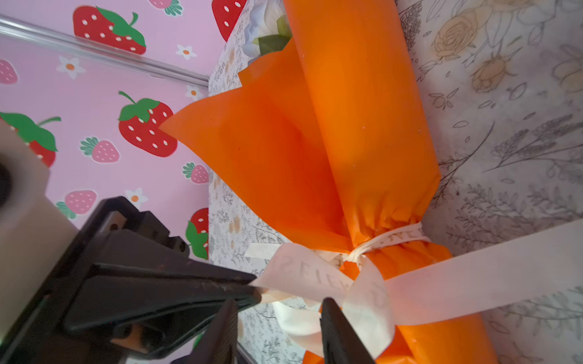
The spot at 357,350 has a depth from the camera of 7 cm.
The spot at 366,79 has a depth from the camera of 16 cm.
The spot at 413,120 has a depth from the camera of 16 cm.
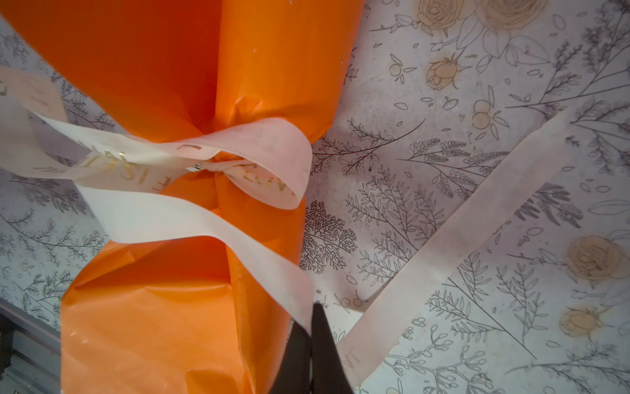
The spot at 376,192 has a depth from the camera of 16 cm.
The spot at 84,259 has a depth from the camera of 22 cm.
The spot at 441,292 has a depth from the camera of 16 cm.
